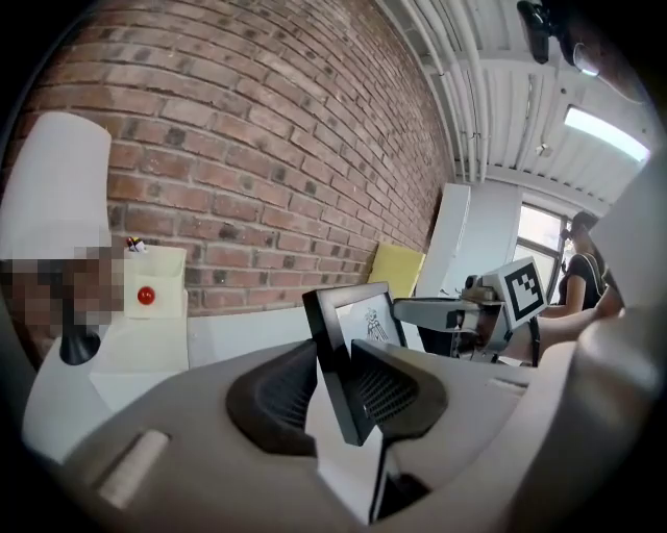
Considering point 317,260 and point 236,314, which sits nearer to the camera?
point 236,314

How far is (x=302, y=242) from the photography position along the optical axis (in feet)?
1.590

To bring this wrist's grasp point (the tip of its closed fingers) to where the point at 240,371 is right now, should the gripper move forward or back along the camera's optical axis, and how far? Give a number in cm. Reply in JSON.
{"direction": "back", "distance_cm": 5.6}

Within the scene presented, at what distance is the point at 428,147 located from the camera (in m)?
0.952

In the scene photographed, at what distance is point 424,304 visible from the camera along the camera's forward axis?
164mm

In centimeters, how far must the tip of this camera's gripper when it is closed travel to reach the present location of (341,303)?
2.6

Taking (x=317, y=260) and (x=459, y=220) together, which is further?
(x=459, y=220)

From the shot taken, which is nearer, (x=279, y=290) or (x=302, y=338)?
(x=302, y=338)

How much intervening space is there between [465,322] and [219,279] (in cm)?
48.1

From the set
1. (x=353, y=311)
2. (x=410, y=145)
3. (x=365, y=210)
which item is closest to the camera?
(x=353, y=311)

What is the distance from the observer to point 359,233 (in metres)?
0.670

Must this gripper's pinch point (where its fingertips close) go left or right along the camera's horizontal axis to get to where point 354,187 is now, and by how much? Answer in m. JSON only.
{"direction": "right", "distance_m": 0.075}

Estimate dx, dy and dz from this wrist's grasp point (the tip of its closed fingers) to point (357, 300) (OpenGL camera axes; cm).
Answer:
(1.2, 2.5, -1.5)

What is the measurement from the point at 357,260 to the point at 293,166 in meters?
0.486

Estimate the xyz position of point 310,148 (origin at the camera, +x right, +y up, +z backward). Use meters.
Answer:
(-0.066, 0.339, -0.388)

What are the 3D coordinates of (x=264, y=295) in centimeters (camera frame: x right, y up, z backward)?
(-20.7, -8.8, -44.6)

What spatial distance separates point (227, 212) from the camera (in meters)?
0.311

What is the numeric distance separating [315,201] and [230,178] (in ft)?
0.814

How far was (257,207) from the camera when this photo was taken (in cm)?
35.7

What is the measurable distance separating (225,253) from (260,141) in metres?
0.284

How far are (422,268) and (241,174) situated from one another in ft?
5.321

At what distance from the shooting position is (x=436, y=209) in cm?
148.6

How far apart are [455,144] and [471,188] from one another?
38.44 inches

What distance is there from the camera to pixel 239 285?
0.384 meters

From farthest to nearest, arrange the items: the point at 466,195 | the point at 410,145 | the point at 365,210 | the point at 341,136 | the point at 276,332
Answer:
the point at 466,195 → the point at 410,145 → the point at 365,210 → the point at 341,136 → the point at 276,332

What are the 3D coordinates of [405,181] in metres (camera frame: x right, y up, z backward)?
(0.436, 0.507, -0.829)

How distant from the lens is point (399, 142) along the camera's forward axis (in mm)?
668
